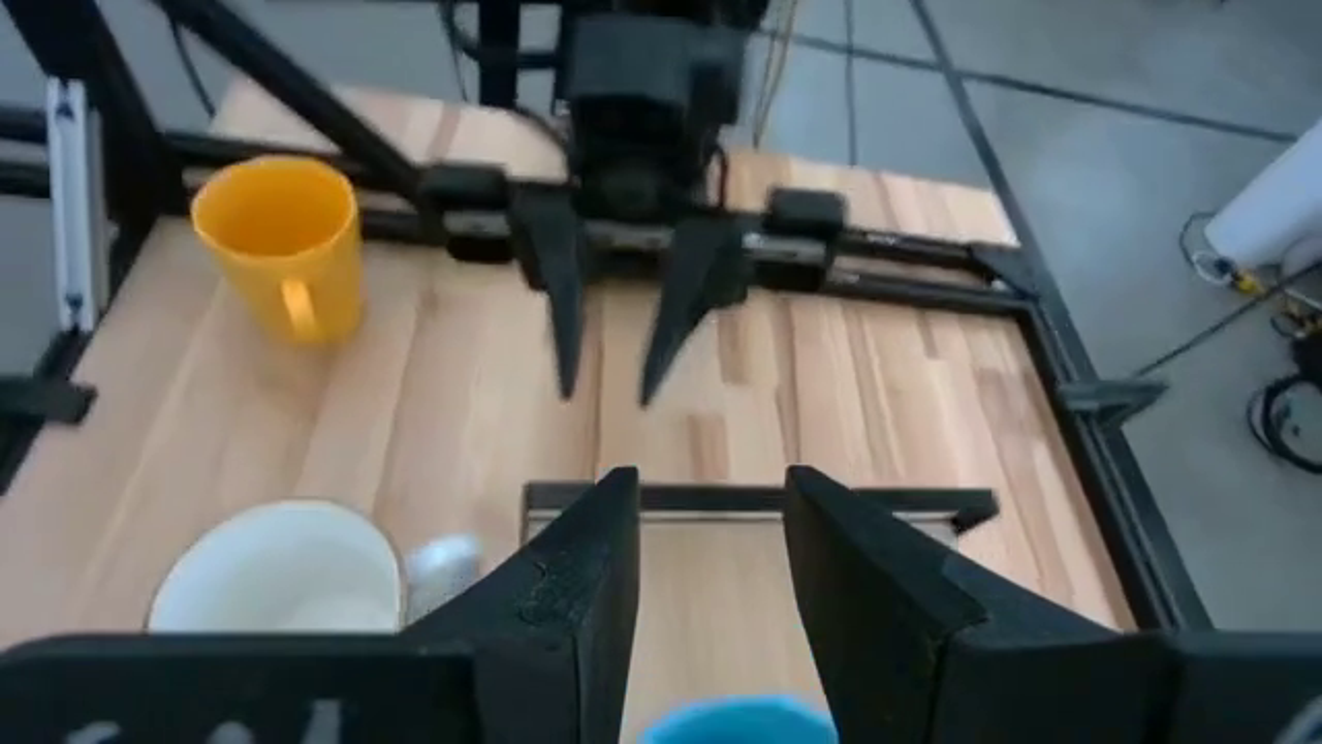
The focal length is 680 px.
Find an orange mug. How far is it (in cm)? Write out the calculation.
Position in the image: (277, 203)
Edge pixels: (275, 156), (275, 335)
Apparent size = 335 - 156 = 179 px
Physical size ≈ 11.2 cm
Distance = focal length · physical size / apparent size = 680 · 11.2 / 179 = 42.5 cm
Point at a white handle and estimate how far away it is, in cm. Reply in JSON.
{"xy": [443, 561], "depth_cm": 30.4}
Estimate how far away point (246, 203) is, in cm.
41.1
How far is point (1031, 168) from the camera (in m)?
2.403
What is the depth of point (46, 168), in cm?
47.7
